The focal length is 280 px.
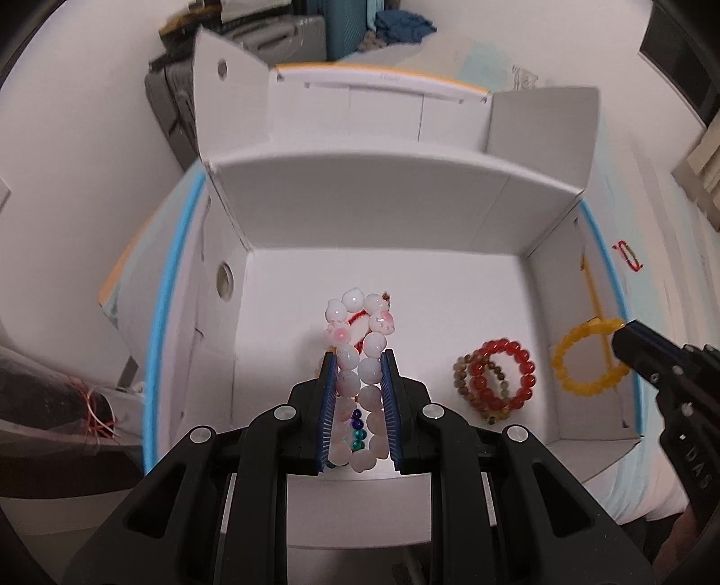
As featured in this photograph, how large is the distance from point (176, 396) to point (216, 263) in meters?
0.11

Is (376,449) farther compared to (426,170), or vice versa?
(426,170)

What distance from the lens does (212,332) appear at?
7.50 inches

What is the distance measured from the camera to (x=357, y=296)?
0.436ft

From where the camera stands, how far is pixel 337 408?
114mm

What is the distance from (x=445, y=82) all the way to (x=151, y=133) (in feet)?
2.27

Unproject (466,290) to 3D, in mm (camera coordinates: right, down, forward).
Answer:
(111, -6, 270)

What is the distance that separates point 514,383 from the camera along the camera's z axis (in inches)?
9.11

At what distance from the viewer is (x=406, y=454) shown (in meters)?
0.06

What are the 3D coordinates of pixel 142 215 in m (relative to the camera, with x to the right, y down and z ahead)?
(-0.604, -0.223, 0.574)

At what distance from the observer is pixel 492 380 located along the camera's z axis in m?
0.23

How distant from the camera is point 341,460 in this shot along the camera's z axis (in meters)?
0.11

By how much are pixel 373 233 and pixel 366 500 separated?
0.795 ft

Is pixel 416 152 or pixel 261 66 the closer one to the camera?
pixel 416 152

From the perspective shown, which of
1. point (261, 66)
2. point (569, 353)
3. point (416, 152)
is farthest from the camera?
point (261, 66)

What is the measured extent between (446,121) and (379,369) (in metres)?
0.39

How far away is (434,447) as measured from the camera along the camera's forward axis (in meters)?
0.07

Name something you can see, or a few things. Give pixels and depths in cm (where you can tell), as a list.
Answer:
- white cardboard box (374, 212): 22.9 cm
- pink-and-white bead bracelet (360, 332)
